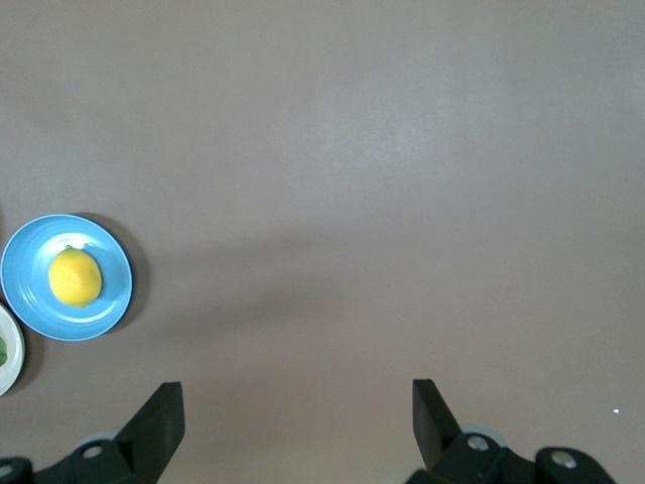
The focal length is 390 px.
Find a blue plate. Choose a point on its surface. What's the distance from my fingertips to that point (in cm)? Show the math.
Where the fingertips would meet: at (299, 385), depth ≈ 16.4 cm
Blue plate: at (38, 241), depth ≈ 59.2 cm
Forward = object depth − fingertip depth = 59.2 − 16.4 = 42.8 cm
Right of the fingertips ≈ -42.8 cm
Down from the fingertips ≈ -6.3 cm
Straight-line distance = √(forward² + right² + down²) = √(42.8² + (-42.8)² + (-6.3)²) = 60.9 cm
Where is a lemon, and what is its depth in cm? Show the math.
Pixel: (75, 274)
Edges: (55, 258), (95, 298)
Apparent size = √((95 − 55)² + (298 − 258)²) = 57 px
Actual size ≈ 7.8 cm
Distance from the camera = focal length × actual size ÷ apparent size = 390 × 7.8 ÷ 57 = 53.4 cm
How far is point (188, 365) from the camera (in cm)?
63.6
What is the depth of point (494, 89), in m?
0.566
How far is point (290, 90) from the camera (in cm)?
56.8
